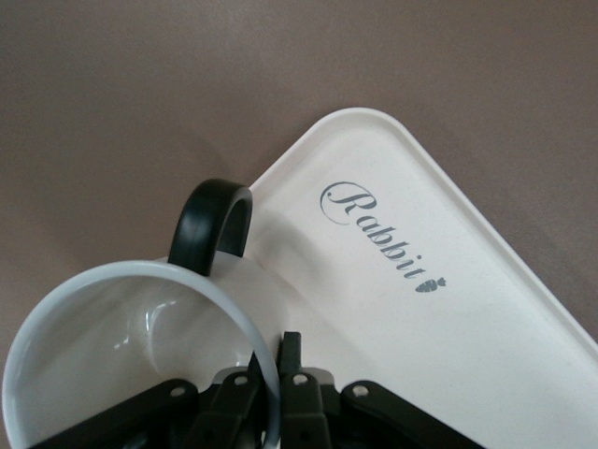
**How far apart, point to point, are the spot at (42, 171) and the spot at (162, 276) (cm)?**
17.3 cm

**need distance the spot at (148, 166) to the spot at (118, 112)
I need it in cm.**
3.7 cm

**What depth does the camera see the spot at (334, 159) at (cm)?**
20.3 cm

**Let me check the distance from the spot at (125, 224) to the spot at (4, 181). I need it in cm.**
8.9 cm

**Distance of the spot at (125, 224) from camera < 10 cm?**
nope

**The spot at (118, 112) is how far from the camera (cm)?**
22.0 cm

**Which has the larger depth value, the spot at (162, 276) or the spot at (4, 181)?**
the spot at (4, 181)

**Depth reading at the spot at (42, 171) (cm)?**
23.2 cm

